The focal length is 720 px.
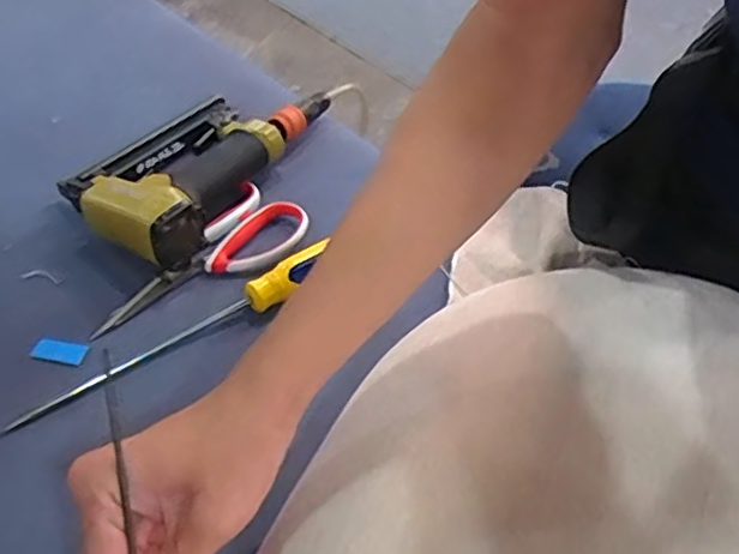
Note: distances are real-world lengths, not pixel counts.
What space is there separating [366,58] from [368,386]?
6.751 feet

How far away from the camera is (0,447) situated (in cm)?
44.3

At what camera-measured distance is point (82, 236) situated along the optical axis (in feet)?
1.89

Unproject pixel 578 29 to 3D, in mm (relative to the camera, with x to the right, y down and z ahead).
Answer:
(103, -122, 354)

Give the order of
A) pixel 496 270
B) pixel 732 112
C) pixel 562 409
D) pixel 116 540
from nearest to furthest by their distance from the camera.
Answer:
pixel 116 540
pixel 562 409
pixel 732 112
pixel 496 270

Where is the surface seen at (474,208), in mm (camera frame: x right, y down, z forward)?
(54, -36, 371)

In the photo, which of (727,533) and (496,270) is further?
(496,270)

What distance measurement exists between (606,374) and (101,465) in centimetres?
28.2

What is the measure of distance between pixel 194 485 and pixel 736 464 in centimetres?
28.3

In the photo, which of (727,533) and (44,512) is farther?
(44,512)

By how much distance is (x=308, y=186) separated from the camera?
64.5 centimetres

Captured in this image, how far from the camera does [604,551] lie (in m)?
0.35

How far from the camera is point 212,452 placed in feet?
1.05

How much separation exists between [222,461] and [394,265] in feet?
0.41

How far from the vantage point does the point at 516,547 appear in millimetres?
350

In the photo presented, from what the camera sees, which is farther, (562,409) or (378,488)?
(562,409)

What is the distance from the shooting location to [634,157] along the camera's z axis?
51.6 centimetres

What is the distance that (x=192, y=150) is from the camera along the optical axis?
63.8 centimetres

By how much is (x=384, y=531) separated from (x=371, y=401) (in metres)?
0.09

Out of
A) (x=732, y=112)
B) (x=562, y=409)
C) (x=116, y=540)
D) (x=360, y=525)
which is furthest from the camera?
(x=732, y=112)

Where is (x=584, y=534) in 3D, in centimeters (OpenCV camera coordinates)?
(10.6, 12.7, 35.4)

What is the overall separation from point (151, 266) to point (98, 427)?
14.1 cm

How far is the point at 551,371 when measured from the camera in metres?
0.42
